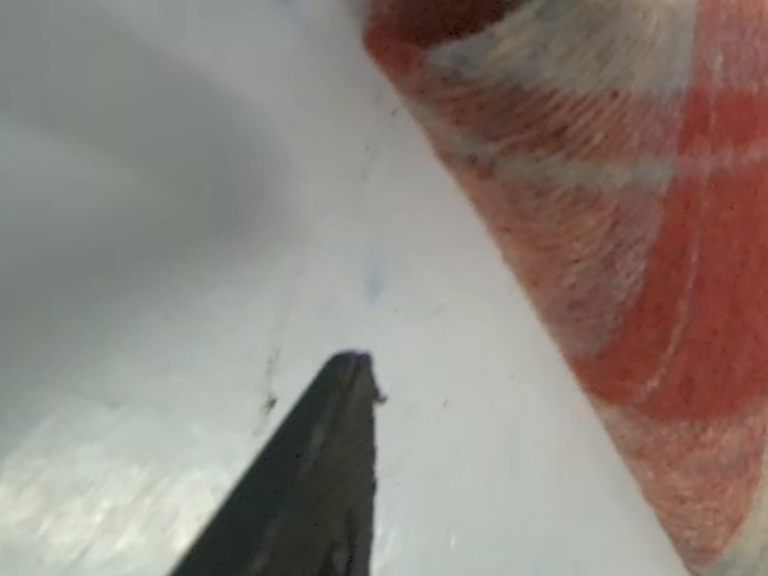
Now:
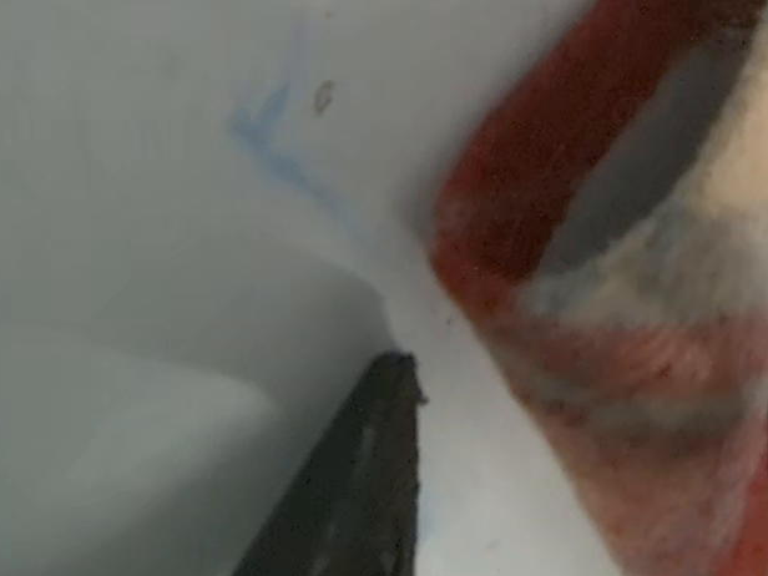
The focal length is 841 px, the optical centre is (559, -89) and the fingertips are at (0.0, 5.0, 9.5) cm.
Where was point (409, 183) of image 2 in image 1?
out of view
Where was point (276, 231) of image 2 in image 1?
[230, 15]
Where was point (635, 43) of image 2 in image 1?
out of view
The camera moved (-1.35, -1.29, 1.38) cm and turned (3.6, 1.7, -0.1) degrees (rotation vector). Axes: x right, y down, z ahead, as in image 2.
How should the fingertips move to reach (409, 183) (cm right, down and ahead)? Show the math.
Match in image 1: out of view, so can't triangulate
Depth by eye ≈ 9.8 cm
Right of the camera ≈ -1.8 cm
Down from the camera ≈ 3.0 cm
From the fingertips = (right, down, depth) − fingertips = (-1.8, 3.0, 9.8) − (0.0, 5.0, 9.5) = (-1.8, -2.0, 0.3) cm
Between the fingers? maybe
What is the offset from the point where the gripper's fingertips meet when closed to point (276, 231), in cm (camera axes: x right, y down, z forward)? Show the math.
Match in image 1: (230, 15)
Lens distortion: small
Without the rotation = (230, 15) rotated by (-3.6, -1.7, 0.1) degrees = (197, 70)
Parallax in y = 70 − 231 = -161 px
Pixels from centre = 70 − (-89) = 159 px
Depth = (focal length × move down − pixels from centre × move ahead) / parallax = (841 × (-1.29) − 159 × 1.38) / (-161) = (-1084.89 − 219.42) / (-161) = -1304.31 / (-161) = 8.1 cm
Right of the camera ≈ -2.7 cm
Down from the camera ≈ 2.9 cm
From the fingertips = (right, down, depth) − fingertips = (-2.7, 2.9, 8.1) − (0.0, 5.0, 9.5) = (-2.7, -2.1, -1.4) cm
Between the fingers? no
